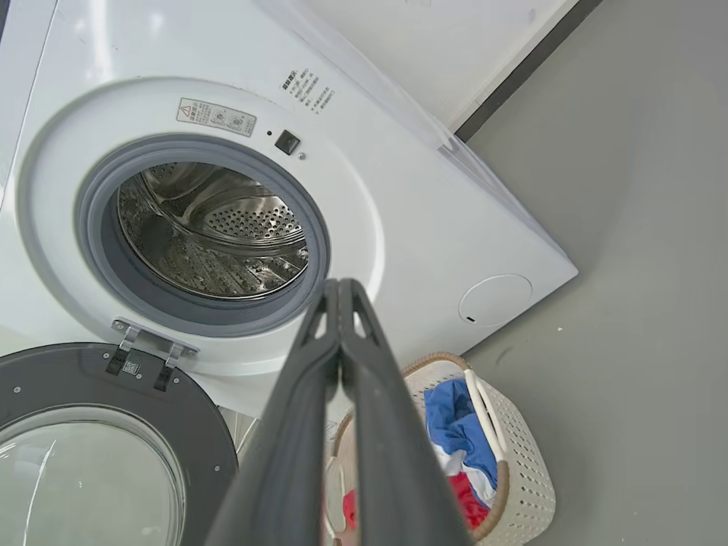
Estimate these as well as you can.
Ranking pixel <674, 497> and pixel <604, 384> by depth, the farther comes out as pixel <604, 384>.
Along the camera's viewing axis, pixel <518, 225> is 513 mm out.
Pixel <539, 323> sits 634 mm from the camera.
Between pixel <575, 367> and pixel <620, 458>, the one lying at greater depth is pixel <575, 367>.
